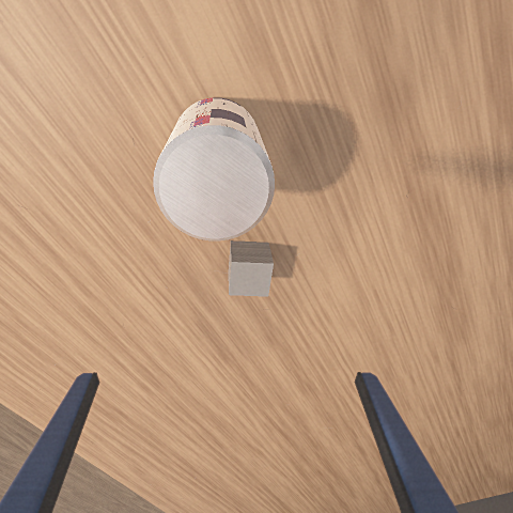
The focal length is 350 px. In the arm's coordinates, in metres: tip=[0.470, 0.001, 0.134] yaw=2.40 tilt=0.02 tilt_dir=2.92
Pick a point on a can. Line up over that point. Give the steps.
Can: pixel (214, 172)
Where the gripper would land: (224, 187)
Offset right in the picture ≈ -0.006 m
Offset up in the picture ≈ 0.009 m
Picture right, in the arm's axes = (cos(yaw), sin(yaw)) = (cos(2.40), sin(2.40)) = (-0.737, 0.675)
Picture up, in the arm's axes = (-sin(yaw), cos(yaw)) = (-0.675, -0.737)
Move = offset right × picture right + offset up × picture up = -0.006 × (-0.737, 0.675) + 0.009 × (-0.675, -0.737) = (-0.002, -0.011) m
Goal = tip + move = (0.470, 0.001) + (-0.002, -0.011) = (0.468, -0.010) m
Length of the move = √((-0.002)² + (-0.011)²) = 0.011 m
Lined up to begin with (within 0.02 m)? 0.011 < 0.02, so yes
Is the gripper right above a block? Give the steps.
Block: pixel (250, 268)
Where the gripper would land: (224, 187)
Offset right in the picture ≈ 0.025 m
Offset up in the picture ≈ -0.107 m
Picture right, in the arm's axes = (cos(yaw), sin(yaw)) = (cos(2.40), sin(2.40)) = (-0.737, 0.675)
Picture up, in the arm's axes = (-sin(yaw), cos(yaw)) = (-0.675, -0.737)
Move = offset right × picture right + offset up × picture up = 0.025 × (-0.737, 0.675) + (-0.107) × (-0.675, -0.737) = (0.054, 0.096) m
Goal = tip + move = (0.470, 0.001) + (0.054, 0.096) = (0.524, 0.097) m
Length of the move = √(0.054² + 0.096²) = 0.110 m
Lined up (within 0.02 m)? 0.110 ≥ 0.02, so no
